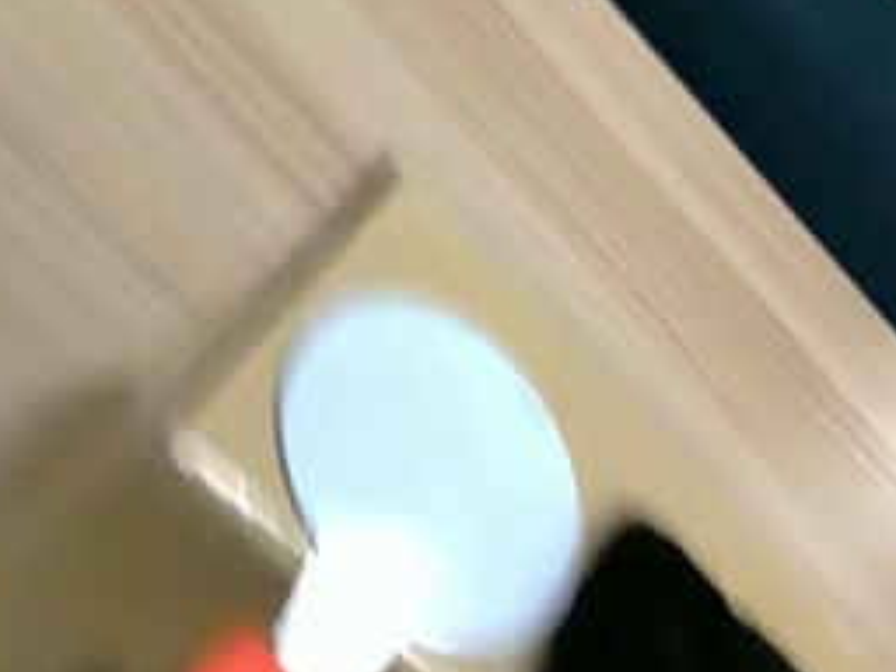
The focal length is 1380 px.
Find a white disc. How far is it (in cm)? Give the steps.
Pixel: (418, 446)
Opposite edges: (381, 294), (476, 652)
Span in pixels = sqrt((476 - 381)^2 + (652 - 294)^2) = 370 px
True span ≈ 7.0 cm
Distance = focal length * true span / span in pixels = 1380 * 7.0 / 370 = 26.1 cm
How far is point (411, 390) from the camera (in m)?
0.260
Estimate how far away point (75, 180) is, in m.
0.359
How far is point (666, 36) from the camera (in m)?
0.637
